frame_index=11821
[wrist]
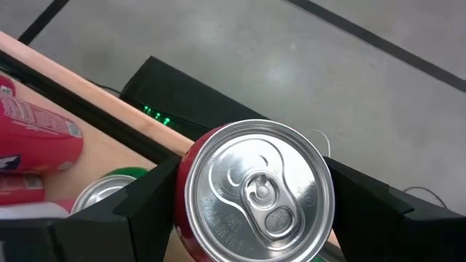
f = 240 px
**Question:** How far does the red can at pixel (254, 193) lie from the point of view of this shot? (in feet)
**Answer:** The camera depth at the red can at pixel (254, 193) is 0.3 feet.

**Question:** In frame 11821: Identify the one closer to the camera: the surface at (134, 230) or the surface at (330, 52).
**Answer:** Of the surface at (134, 230) and the surface at (330, 52), the camera is closer to the surface at (134, 230).

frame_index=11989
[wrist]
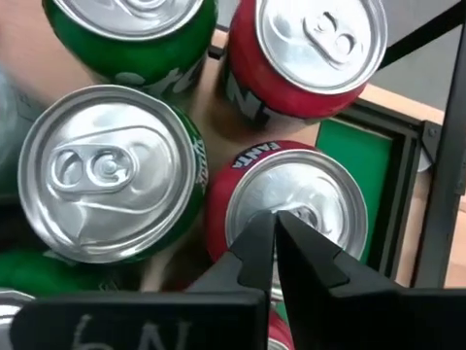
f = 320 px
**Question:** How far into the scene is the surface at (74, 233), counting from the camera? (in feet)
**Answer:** The range from the camera to the surface at (74, 233) is 0.3 feet.

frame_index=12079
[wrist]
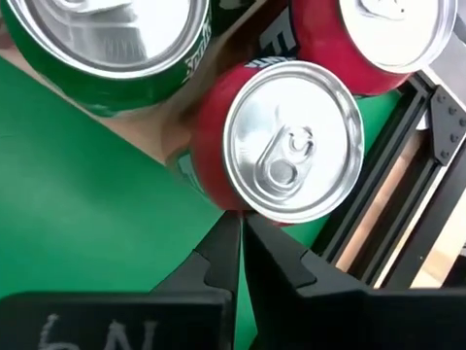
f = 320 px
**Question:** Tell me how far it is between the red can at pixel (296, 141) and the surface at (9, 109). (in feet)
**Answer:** Measured in 3D, the distance from the red can at pixel (296, 141) to the surface at (9, 109) is 0.7 feet.

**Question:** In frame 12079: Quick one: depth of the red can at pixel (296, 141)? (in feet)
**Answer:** From where the picture was taken, the red can at pixel (296, 141) is about 0.4 feet away.

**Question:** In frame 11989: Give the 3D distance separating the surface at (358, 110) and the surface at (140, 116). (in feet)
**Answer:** The actual distance between the surface at (358, 110) and the surface at (140, 116) is close to 0.8 feet.

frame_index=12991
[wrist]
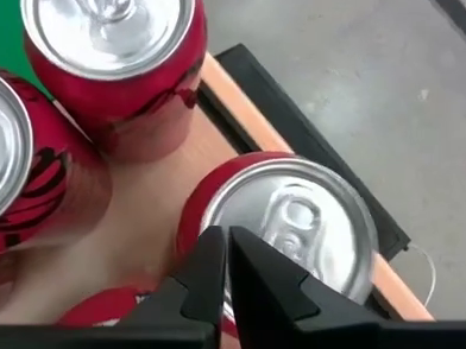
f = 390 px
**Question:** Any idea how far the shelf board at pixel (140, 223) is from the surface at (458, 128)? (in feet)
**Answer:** The distance of the shelf board at pixel (140, 223) from the surface at (458, 128) is about 4.3 feet.

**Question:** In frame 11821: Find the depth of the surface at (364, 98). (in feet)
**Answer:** The surface at (364, 98) is at a depth of 4.1 feet.

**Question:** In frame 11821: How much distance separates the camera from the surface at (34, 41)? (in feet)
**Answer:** The camera depth at the surface at (34, 41) is 4.2 feet.

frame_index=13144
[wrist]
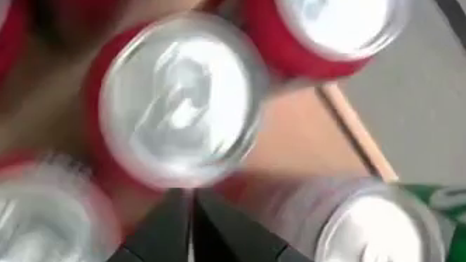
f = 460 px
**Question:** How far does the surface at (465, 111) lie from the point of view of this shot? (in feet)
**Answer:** Along the camera's viewing axis, the surface at (465, 111) is 5.1 feet out.

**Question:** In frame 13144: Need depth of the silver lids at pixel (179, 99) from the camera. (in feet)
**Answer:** The camera depth at the silver lids at pixel (179, 99) is 0.5 feet.

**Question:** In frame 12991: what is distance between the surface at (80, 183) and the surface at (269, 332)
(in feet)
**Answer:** The Euclidean distance from the surface at (80, 183) to the surface at (269, 332) measures 0.3 feet.

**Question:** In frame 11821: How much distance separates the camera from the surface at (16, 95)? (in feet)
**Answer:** The distance from the camera to the surface at (16, 95) comes out to 0.9 feet.

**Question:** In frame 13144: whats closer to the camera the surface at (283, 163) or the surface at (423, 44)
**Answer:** Comparing how far the surface at (283, 163) and the surface at (423, 44) are from the camera, the nearer is the surface at (283, 163).

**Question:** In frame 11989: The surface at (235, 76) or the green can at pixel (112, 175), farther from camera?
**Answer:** Of the surface at (235, 76) and the green can at pixel (112, 175), the one with the larger depth is the surface at (235, 76).

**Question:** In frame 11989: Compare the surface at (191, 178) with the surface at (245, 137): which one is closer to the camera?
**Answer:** Checking the surface at (191, 178) against the surface at (245, 137), the one with less depth is the surface at (191, 178).

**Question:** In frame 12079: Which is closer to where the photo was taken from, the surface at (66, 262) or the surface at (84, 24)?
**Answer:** Depth-wise, of the surface at (66, 262) and the surface at (84, 24), the nearer is the surface at (84, 24).

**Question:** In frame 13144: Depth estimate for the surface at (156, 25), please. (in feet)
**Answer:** Seen from the camera, the surface at (156, 25) lies at a depth of 0.5 feet.

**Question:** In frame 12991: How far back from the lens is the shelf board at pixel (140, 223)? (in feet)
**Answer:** The shelf board at pixel (140, 223) sits 0.8 feet from the camera.

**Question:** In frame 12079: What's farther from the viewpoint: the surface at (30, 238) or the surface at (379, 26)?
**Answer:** When the surface at (30, 238) and the surface at (379, 26) are compared by camera distance, the farther is the surface at (30, 238).

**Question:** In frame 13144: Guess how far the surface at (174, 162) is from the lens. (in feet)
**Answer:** The z-distance from the camera to the surface at (174, 162) is 0.5 feet.

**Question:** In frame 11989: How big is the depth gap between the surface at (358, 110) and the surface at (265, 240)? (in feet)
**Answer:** The surface at (358, 110) is more remote from the camera than the surface at (265, 240) by 0.7 feet.

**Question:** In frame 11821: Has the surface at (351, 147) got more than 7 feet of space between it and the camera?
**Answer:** No.

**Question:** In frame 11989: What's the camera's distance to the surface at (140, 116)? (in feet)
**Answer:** In camera coordinates, the surface at (140, 116) has a depth of 0.3 feet.

